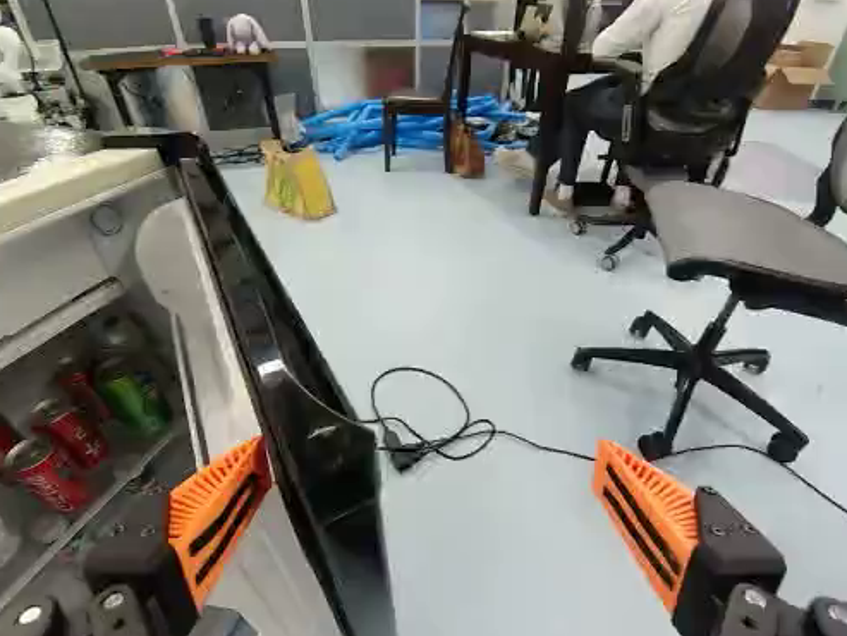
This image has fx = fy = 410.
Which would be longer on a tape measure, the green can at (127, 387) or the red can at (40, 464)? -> the green can
